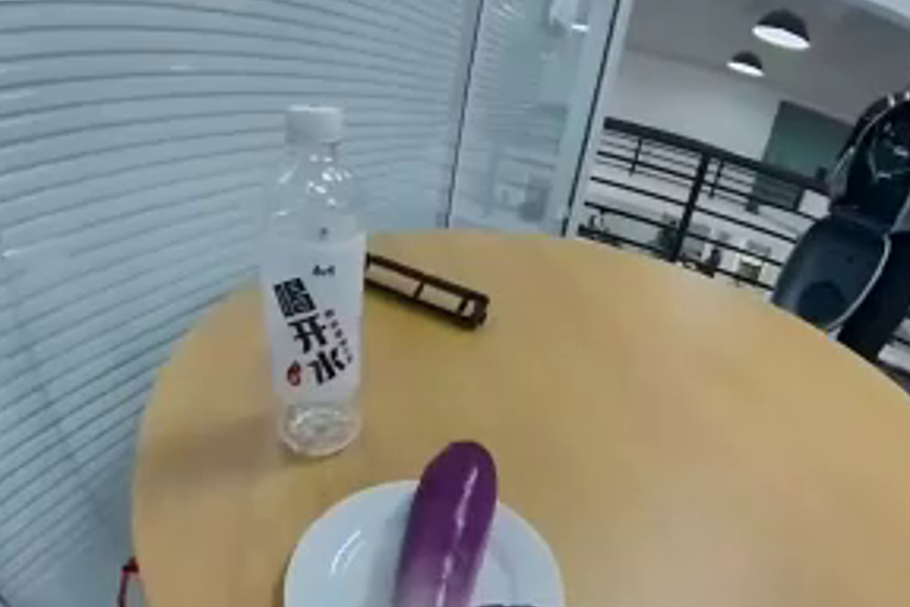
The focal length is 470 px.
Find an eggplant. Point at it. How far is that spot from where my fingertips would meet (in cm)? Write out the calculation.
Where the fingertips would meet: at (532, 586), depth ~ 11.0 cm
Eggplant: at (440, 526), depth ~ 24.7 cm
Ahead = object depth - fingertip depth = 24.7 - 11.0 = 13.7 cm
Right of the fingertips ~ -3.9 cm
Down from the fingertips ~ 3.2 cm
Total distance = sqrt(ahead**2 + right**2 + down**2) = sqrt(13.7**2 + (-3.9)**2 + 3.2**2) = 14.6 cm
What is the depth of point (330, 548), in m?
0.26
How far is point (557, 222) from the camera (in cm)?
282.4
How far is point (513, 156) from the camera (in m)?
1.50
